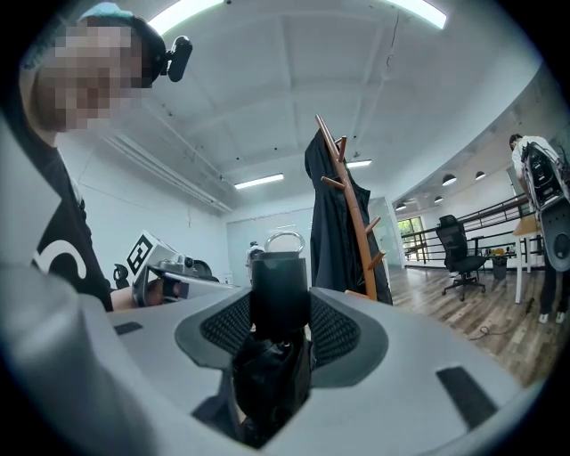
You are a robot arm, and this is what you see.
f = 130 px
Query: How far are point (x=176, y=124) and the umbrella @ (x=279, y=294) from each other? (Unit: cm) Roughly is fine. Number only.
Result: 353
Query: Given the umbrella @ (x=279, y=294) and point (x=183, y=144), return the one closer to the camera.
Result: umbrella @ (x=279, y=294)
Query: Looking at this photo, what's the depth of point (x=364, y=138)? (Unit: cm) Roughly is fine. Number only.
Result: 294
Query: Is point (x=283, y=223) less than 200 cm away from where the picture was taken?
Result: no
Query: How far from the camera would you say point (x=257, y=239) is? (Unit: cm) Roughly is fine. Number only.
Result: 403
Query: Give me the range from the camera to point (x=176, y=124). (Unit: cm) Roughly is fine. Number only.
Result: 190
